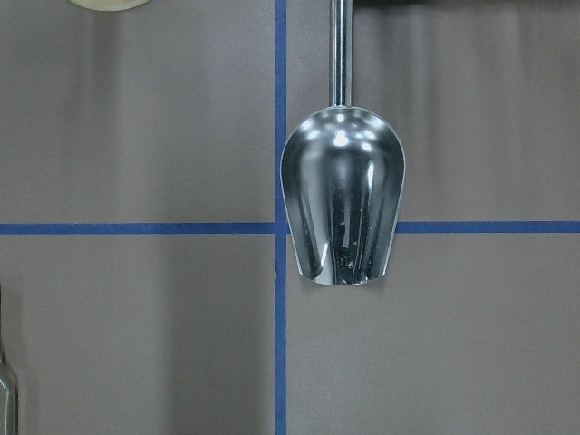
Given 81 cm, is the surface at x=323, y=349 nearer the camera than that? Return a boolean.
true
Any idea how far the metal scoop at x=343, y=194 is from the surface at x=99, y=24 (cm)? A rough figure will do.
28
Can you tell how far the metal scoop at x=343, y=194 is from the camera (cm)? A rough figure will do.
33
